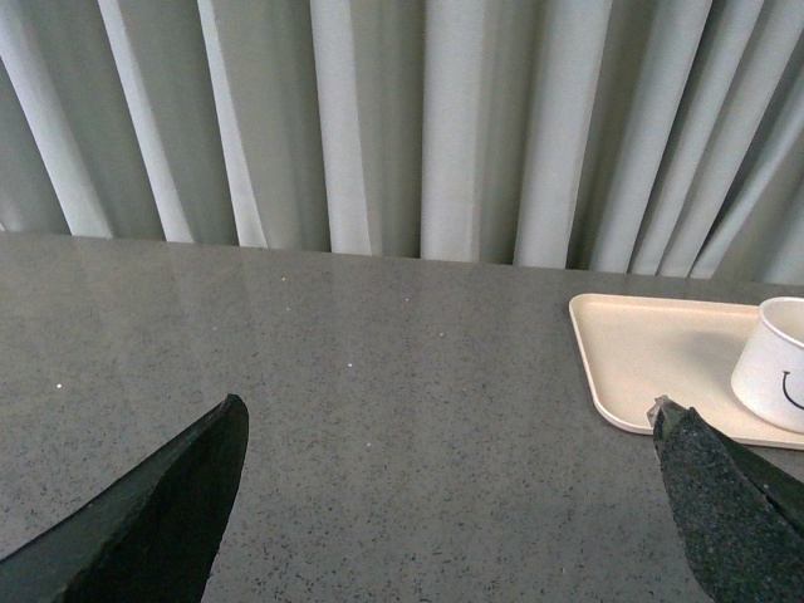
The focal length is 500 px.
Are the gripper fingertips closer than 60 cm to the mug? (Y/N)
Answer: Y
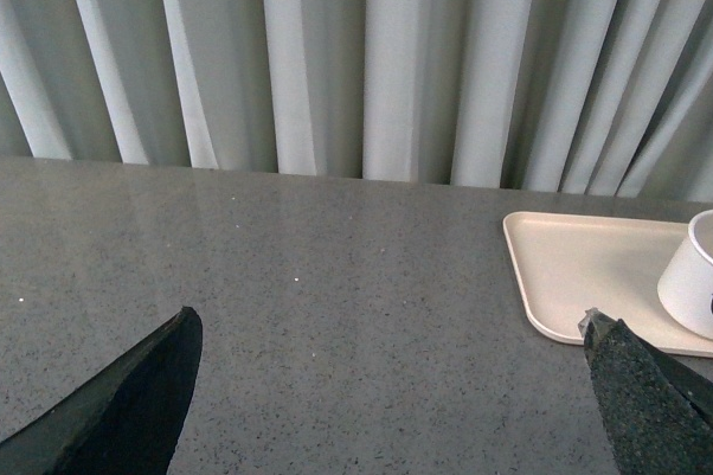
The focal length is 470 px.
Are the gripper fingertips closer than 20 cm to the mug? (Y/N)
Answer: N
